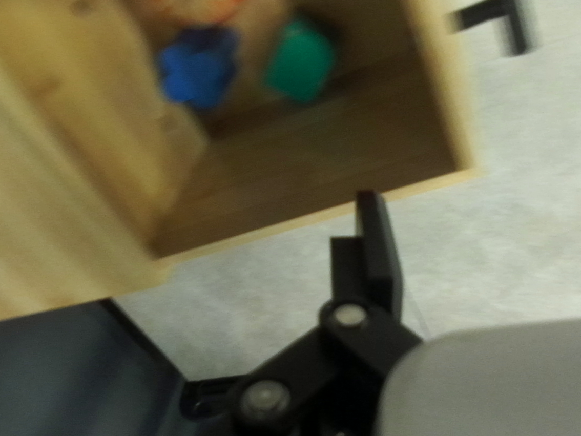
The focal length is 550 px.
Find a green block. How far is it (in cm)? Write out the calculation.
Pixel: (299, 61)
Opposite edges: (285, 96), (317, 29)
Size in pixels = √((317 - 285)² + (96 - 29)²) = 74 px
True size ≈ 4.5 cm
Distance from the camera = focal length · true size / size in pixels = 550 · 4.5 / 74 = 33.4 cm
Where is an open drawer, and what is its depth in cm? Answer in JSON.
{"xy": [442, 63], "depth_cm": 20.2}
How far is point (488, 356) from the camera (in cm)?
7.9
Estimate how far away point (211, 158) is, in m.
0.347
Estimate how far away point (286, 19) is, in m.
0.342
